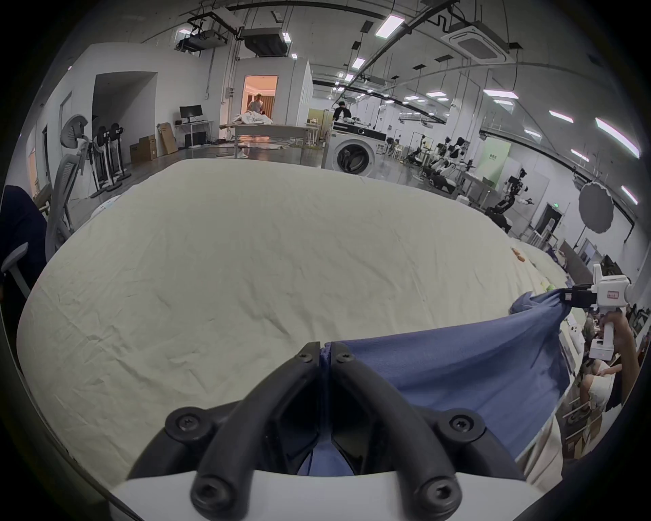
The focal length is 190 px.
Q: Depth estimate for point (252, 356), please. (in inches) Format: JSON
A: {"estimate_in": 7.6}
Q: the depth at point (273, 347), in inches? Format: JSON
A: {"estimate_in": 8.2}
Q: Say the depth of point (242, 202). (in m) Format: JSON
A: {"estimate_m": 0.469}
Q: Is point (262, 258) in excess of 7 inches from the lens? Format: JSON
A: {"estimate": true}
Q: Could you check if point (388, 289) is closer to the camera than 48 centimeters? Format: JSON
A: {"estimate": true}
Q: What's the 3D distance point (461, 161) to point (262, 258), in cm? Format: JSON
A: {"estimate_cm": 553.0}
